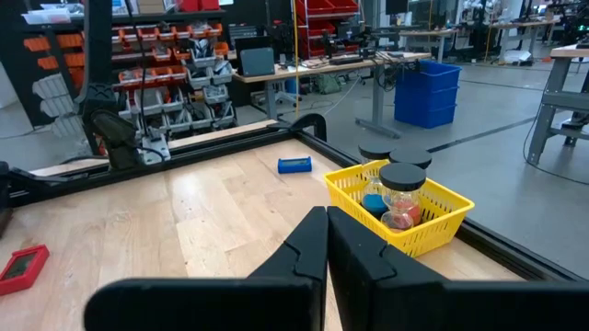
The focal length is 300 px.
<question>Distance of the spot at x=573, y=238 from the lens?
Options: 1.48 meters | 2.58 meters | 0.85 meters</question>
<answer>1.48 meters</answer>
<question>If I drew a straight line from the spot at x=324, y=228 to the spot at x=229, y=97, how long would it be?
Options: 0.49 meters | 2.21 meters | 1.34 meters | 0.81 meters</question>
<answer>2.21 meters</answer>
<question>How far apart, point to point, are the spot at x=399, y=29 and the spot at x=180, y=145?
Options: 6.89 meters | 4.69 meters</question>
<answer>4.69 meters</answer>
